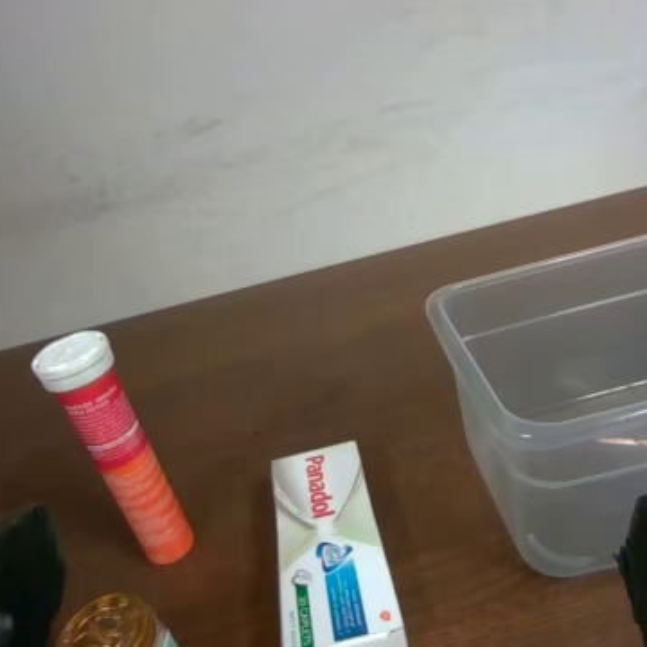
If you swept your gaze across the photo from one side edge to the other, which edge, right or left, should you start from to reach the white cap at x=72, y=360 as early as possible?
left

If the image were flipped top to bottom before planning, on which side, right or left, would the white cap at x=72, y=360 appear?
left

